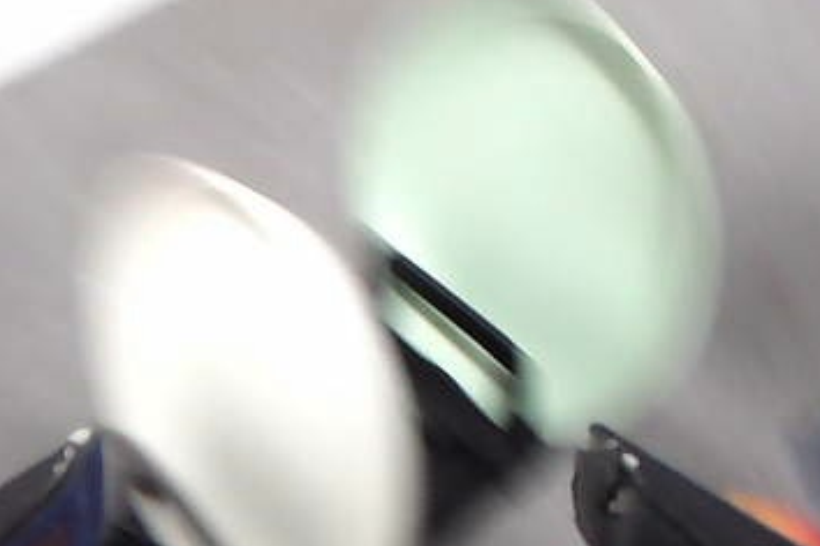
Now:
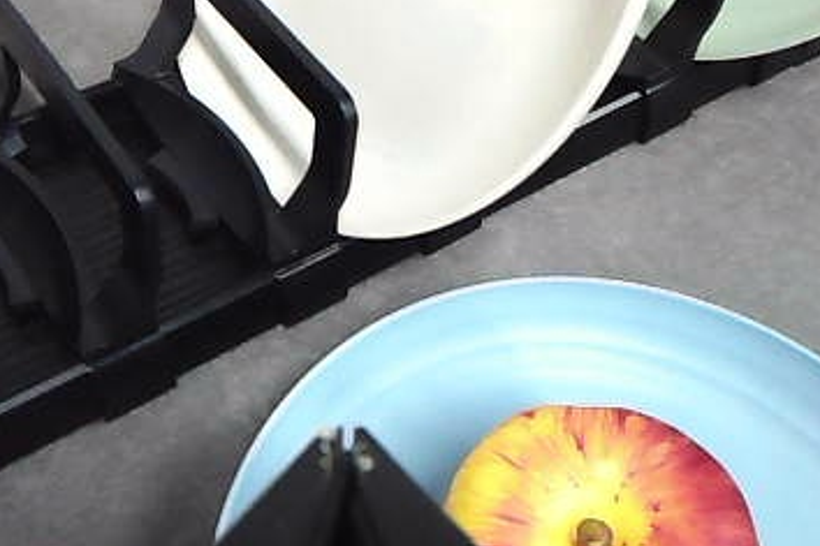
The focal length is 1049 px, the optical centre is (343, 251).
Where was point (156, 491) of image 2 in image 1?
out of view
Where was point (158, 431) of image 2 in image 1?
out of view
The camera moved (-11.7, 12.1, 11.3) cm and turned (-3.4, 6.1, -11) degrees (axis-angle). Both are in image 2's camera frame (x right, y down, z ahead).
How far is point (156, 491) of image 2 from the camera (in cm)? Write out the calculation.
Match in image 1: out of view, so can't triangulate
Depth by eye ~ 30.0 cm
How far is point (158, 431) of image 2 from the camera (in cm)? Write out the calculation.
Match in image 1: out of view, so can't triangulate
Depth by eye ~ 31.3 cm
